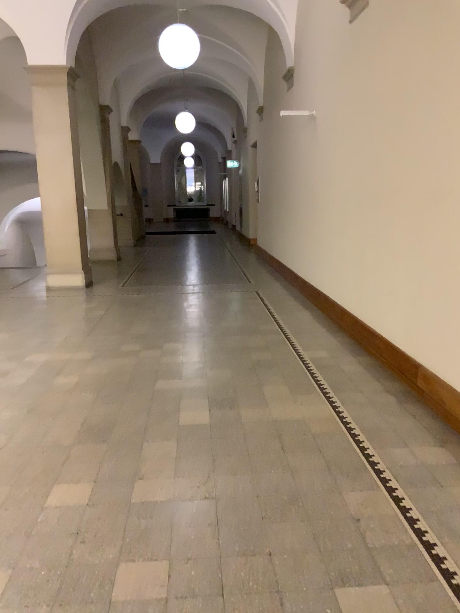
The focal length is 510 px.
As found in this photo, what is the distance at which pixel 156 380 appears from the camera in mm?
3926

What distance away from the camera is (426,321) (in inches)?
136

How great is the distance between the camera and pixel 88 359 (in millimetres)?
4414

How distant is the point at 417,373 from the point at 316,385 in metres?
0.71

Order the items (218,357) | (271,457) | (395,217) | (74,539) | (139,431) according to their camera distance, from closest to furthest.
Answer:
(74,539) < (271,457) < (139,431) < (395,217) < (218,357)

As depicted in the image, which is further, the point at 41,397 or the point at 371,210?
the point at 371,210

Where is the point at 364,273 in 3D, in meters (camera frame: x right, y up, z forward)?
(1.25, 0.25, 4.74)

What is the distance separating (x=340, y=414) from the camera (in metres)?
3.29

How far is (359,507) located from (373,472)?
0.33 m

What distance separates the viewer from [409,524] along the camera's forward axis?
7.21 feet

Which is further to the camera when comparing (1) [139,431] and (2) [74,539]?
(1) [139,431]

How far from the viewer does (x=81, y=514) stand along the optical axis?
2291 millimetres

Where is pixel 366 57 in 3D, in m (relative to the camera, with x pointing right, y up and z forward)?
(1.22, 2.15, 4.53)

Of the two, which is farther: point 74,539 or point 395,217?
point 395,217

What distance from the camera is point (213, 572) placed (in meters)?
1.94

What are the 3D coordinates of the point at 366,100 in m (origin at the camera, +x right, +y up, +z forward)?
(1.23, 1.78, 4.55)

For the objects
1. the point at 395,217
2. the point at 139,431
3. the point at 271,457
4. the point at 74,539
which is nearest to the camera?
the point at 74,539

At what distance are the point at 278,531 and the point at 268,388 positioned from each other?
163cm

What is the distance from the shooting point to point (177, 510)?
2326 millimetres

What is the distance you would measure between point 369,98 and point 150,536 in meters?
3.94

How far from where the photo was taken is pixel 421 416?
320cm

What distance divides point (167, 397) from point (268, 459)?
3.54ft

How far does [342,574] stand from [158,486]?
3.24 feet
